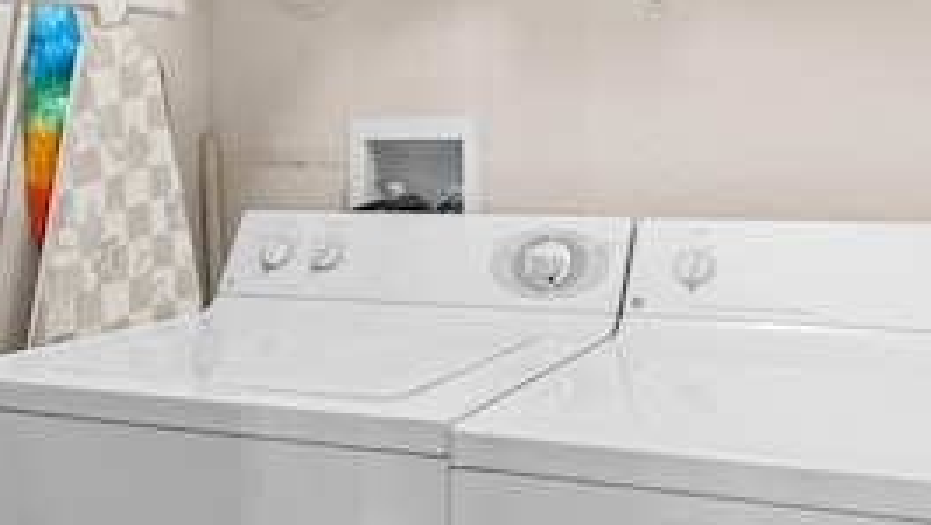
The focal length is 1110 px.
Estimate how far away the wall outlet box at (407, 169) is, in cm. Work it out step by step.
Edge pixels: (348, 164), (481, 164)
Real size ≈ 25.9 cm
Size in the image = 481 − 348 = 133 px
Distance = focal length × real size ÷ size in the image = 1110 × 25.9 ÷ 133 = 216.2 cm
